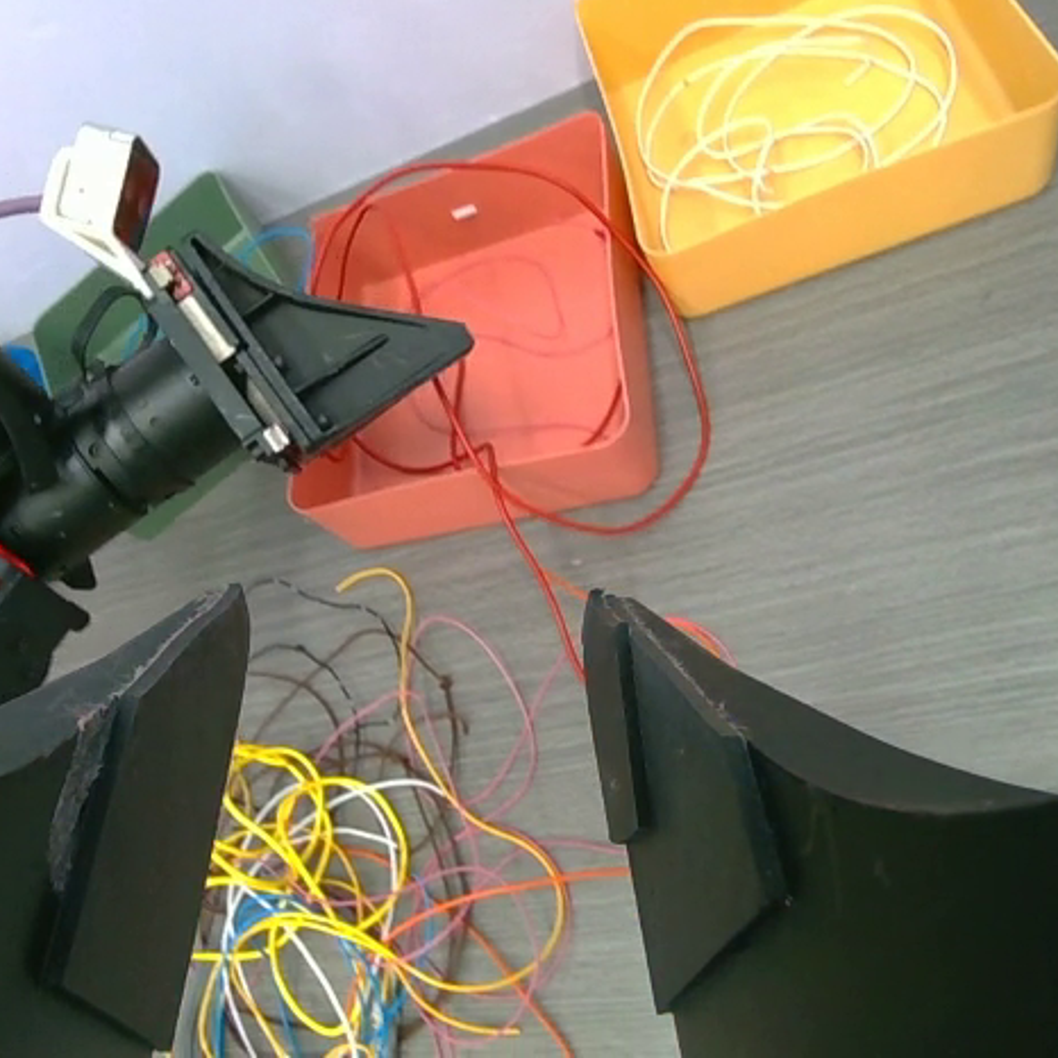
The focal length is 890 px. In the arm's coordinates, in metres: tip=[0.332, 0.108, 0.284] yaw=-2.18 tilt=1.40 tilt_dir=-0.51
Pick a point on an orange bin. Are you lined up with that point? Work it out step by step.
Orange bin: at (502, 253)
Where the gripper would land if it went straight down: (744, 841)
Error right in the picture ~ -0.087 m
Error up in the picture ~ 0.344 m
Picture right, in the arm's axes = (cos(yaw), sin(yaw)) = (cos(-2.18), sin(-2.18)) = (-0.572, -0.820)
Picture up, in the arm's axes = (-sin(yaw), cos(yaw)) = (0.820, -0.572)
Move = error right * picture right + error up * picture up = -0.087 * (-0.572, -0.820) + 0.344 * (0.820, -0.572) = (0.332, -0.125) m
Goal = tip + move = (0.332, 0.108) + (0.332, -0.125) = (0.664, -0.017) m
Distance to move = sqrt(0.332**2 + (-0.125)**2) = 0.355 m
Lined up (within 0.02 m)? 0.355 >= 0.02, so no
